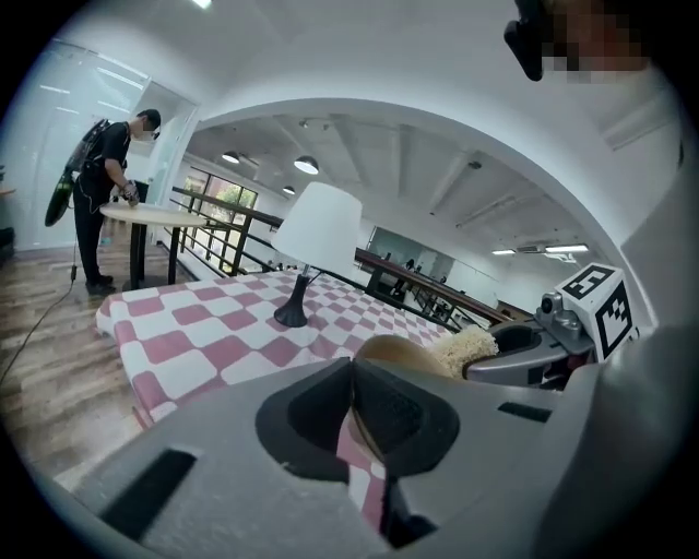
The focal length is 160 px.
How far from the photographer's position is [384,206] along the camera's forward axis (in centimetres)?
662.1

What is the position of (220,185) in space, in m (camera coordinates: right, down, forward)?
(-5.156, -3.671, 5.085)

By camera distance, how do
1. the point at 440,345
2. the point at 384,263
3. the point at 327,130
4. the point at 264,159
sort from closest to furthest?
the point at 440,345
the point at 384,263
the point at 327,130
the point at 264,159

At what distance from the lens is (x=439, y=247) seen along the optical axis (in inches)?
252.15

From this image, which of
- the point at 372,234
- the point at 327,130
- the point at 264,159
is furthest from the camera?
the point at 372,234

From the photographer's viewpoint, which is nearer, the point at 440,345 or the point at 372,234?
the point at 440,345

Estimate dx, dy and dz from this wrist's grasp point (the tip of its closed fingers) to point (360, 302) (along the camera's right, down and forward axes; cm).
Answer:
(5.3, 8.3, 73.0)

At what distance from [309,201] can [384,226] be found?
702.9cm

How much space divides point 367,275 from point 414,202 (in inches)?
146.92

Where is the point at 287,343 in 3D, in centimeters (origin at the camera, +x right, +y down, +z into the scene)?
(-14.3, 15.6, 35.6)

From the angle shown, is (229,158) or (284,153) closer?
(229,158)

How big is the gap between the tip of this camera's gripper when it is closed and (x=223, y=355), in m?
0.289

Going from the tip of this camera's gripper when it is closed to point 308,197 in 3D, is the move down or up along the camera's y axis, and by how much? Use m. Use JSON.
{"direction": "up", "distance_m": 0.226}

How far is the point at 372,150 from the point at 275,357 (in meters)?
5.161

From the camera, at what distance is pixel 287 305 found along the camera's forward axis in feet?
1.439

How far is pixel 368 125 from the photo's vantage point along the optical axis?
291.6 centimetres

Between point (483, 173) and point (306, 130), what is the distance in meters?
4.534

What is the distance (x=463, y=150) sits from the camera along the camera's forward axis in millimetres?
2459

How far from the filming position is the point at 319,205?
32.4 cm

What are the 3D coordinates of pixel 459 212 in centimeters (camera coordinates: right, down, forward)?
(394.2, -230.5, 503.9)

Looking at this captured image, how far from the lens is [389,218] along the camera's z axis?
22.057 feet

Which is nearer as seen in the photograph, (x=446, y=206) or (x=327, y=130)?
(x=327, y=130)

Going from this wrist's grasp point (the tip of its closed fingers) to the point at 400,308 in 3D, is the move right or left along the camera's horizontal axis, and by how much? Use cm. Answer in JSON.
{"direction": "right", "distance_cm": 36.1}

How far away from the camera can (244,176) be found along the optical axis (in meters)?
5.200

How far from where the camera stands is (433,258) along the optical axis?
21.752 feet

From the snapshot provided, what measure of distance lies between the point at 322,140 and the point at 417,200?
4.020 metres

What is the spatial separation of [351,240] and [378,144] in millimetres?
4660
